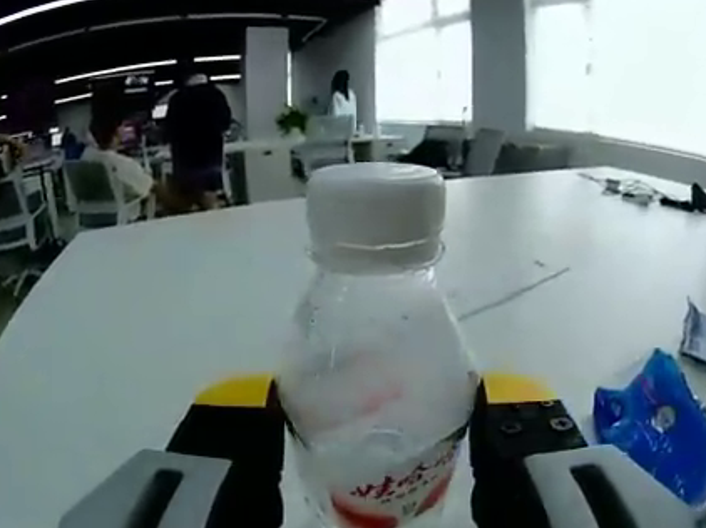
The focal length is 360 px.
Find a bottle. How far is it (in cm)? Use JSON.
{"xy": [375, 376], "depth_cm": 7.7}
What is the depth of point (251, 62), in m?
4.87
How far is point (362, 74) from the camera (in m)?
4.62
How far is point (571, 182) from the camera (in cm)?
109.6
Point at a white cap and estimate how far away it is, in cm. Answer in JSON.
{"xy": [375, 214], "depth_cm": 7.2}
